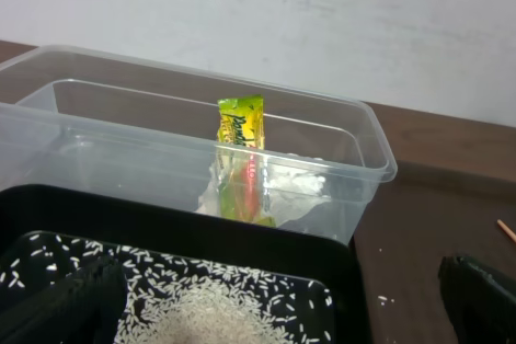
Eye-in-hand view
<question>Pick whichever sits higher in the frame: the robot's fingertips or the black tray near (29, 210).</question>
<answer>the black tray near (29, 210)</answer>
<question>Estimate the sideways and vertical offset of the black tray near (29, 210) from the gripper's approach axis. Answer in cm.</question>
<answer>18.8 centimeters to the left and 8.6 centimeters down</answer>
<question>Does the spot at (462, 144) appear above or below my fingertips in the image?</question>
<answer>above</answer>
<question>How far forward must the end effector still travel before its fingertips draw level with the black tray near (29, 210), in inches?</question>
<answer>5.7 inches</answer>
